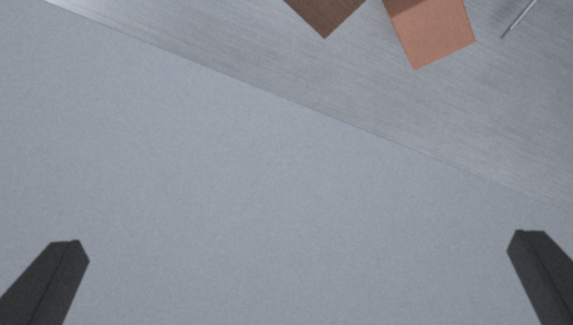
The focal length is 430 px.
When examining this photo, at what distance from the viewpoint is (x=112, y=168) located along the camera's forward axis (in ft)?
5.339

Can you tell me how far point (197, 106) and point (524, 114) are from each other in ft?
3.885

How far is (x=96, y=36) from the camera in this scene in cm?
129.2

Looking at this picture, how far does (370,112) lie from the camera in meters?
0.397

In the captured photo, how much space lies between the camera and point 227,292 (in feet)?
7.028

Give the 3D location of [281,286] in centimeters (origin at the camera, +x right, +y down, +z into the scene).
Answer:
(-2.3, 58.7, 211.2)

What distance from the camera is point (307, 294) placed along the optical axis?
85.05 inches

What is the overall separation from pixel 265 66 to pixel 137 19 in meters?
0.108

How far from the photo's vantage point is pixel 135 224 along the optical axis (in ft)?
5.979

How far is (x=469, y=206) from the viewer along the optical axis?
1770 mm

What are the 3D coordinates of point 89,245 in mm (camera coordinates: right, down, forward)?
(-839, 349, 1905)

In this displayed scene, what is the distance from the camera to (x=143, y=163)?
1.613m

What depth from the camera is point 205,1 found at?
0.330m

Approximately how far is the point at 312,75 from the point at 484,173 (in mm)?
216

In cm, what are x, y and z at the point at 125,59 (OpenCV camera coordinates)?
(-49.5, -31.7, 134.1)
